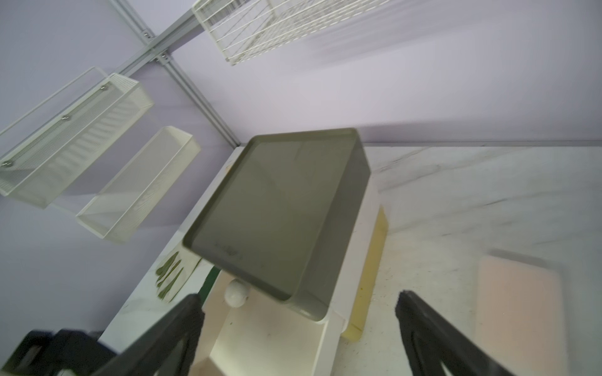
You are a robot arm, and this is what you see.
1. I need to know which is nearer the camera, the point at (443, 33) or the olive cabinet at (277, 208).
The olive cabinet at (277, 208), I think.
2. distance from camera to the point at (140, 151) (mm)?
643mm.
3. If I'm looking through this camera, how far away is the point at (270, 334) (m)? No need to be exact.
The point at (270, 334) sits about 0.30m away.
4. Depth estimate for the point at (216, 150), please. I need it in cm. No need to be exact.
I'd estimate 86cm.
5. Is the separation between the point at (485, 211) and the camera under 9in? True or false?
False
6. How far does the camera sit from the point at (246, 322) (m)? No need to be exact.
0.33m from the camera.
